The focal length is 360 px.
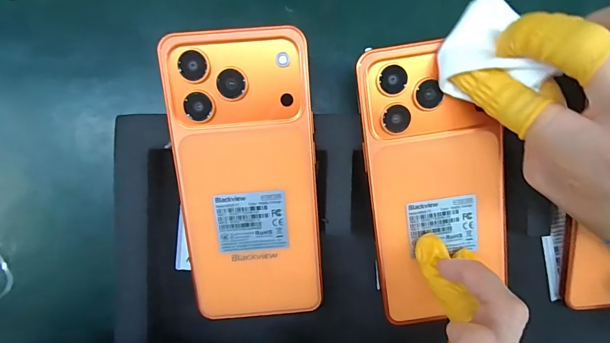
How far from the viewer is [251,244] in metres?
0.213

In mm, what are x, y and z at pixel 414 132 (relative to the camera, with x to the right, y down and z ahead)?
(59, -21, 197)

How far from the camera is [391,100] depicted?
0.193 m

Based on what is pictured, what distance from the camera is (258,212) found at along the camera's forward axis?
20.8 centimetres

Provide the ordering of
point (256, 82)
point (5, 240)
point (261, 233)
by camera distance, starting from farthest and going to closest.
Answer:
point (5, 240) → point (261, 233) → point (256, 82)

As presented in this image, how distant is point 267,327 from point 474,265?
0.426ft

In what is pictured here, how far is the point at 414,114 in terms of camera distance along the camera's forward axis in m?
0.195

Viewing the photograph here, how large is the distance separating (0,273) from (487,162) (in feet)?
1.001

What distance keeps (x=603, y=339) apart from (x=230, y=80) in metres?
0.287

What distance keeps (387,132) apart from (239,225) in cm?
9.8

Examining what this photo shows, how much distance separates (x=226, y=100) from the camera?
0.190 meters

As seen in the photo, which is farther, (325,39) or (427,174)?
(325,39)

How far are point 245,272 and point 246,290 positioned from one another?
0.48 inches

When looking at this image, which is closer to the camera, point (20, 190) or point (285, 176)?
point (285, 176)

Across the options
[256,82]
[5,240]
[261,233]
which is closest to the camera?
[256,82]

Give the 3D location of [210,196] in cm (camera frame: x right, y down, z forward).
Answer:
(-5.3, 1.4, 20.6)

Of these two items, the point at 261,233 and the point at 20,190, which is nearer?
the point at 261,233

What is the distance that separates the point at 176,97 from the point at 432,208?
6.07 inches

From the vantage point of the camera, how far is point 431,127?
0.646 feet

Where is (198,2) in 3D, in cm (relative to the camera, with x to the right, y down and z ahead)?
(-6.9, -10.9, 23.5)

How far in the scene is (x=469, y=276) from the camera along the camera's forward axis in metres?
0.172

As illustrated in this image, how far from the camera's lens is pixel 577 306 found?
225 millimetres

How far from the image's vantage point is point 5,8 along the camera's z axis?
23.4 centimetres
